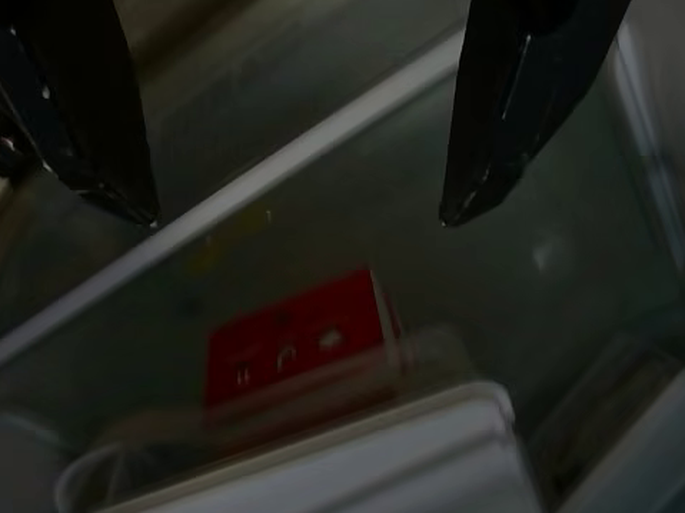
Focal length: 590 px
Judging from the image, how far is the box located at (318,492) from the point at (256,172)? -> roughly 15.8 centimeters
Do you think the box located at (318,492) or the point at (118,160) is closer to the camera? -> the point at (118,160)
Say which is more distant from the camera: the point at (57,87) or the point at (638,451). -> the point at (638,451)
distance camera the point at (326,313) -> roughly 32.2 centimeters
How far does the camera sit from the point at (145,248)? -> roughly 31.9 centimeters
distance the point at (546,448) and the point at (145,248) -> roughly 28.1 centimeters
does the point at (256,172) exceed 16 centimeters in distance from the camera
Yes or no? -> yes
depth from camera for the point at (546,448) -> roughly 37.7 centimeters
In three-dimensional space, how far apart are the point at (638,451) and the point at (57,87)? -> roughly 36.7 centimeters
